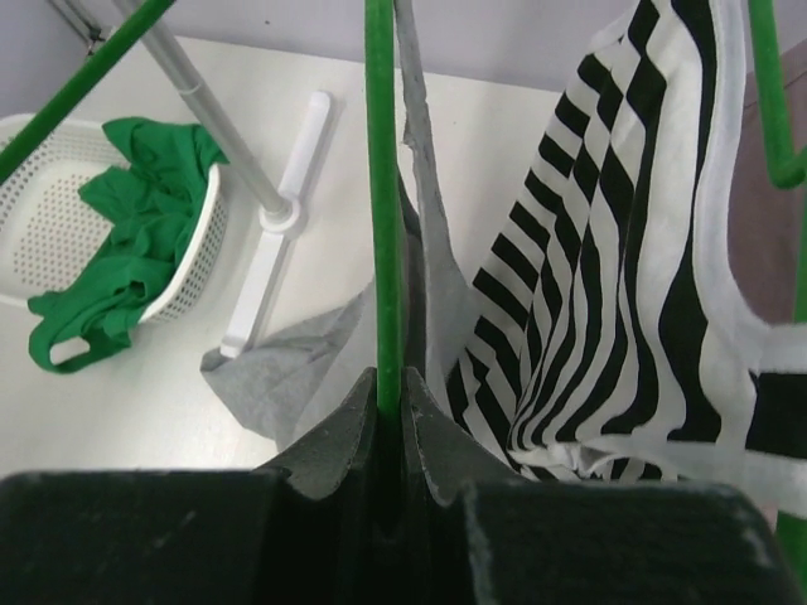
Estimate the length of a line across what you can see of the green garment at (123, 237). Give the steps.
Physical size ≈ 30.9 cm
Edges: (65, 372), (172, 125)
Size in the image = sqrt((172 - 65)^2 + (372 - 125)^2) = 269 px
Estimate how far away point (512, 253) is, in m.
0.49
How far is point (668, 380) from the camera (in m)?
0.17
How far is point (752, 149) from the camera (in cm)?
20.7
